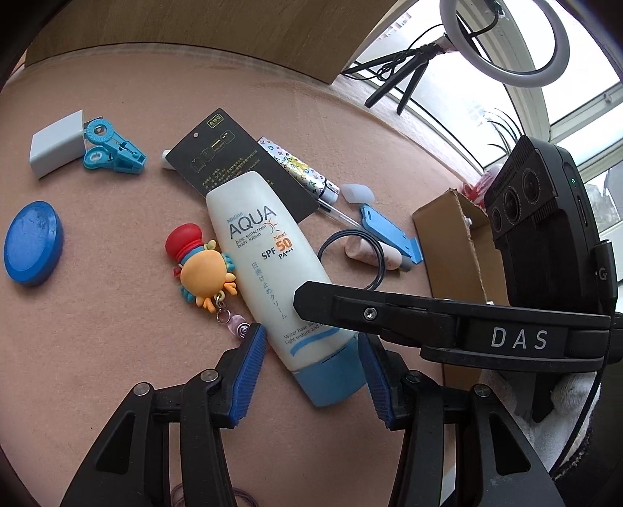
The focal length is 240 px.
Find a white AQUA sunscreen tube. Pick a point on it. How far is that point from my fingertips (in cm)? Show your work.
Where the fingertips would meet: at (312, 328), depth ≈ 13.1 cm
White AQUA sunscreen tube: at (271, 254), depth ≈ 12.3 cm
Ahead = object depth - fingertip depth = 12.3 - 13.1 = -0.8 cm
Right of the fingertips ≈ -2.1 cm
Down from the fingertips ≈ -4.1 cm
Straight-line distance = √(ahead² + right² + down²) = √((-0.8)² + (-2.1)² + (-4.1)²) = 4.7 cm
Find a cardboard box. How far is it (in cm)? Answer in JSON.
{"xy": [461, 257], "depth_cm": 20.9}
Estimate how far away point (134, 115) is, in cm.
12.4
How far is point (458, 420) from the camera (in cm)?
6.0
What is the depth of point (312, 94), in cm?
25.6
